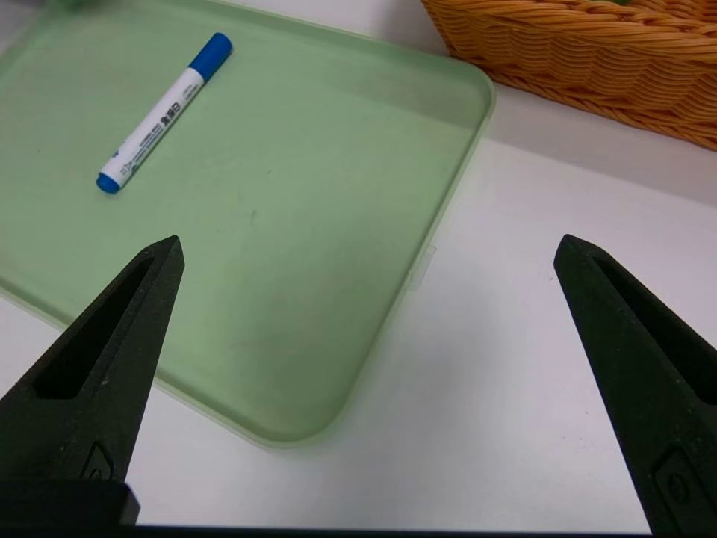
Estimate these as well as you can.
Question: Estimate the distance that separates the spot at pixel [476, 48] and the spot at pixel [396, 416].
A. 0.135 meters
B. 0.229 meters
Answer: B

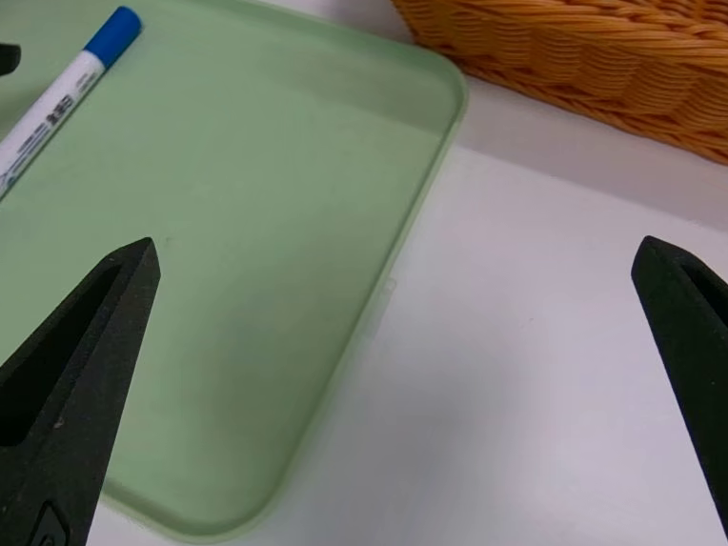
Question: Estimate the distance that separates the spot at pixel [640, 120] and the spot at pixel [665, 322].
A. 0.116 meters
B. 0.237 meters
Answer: B

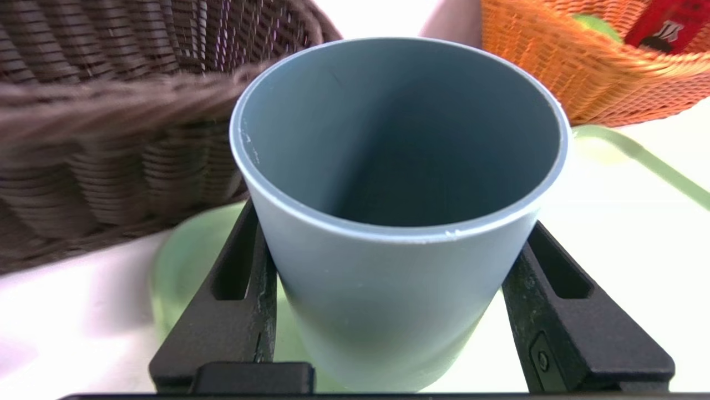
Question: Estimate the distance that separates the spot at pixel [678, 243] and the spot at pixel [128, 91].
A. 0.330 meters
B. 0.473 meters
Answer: A

